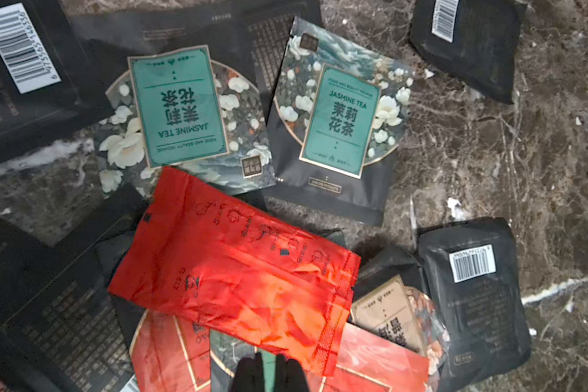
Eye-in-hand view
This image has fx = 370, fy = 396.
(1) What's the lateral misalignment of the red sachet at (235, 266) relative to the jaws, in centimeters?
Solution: About 1.9 centimeters left.
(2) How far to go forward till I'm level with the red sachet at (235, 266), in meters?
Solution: Roughly 0.060 meters.
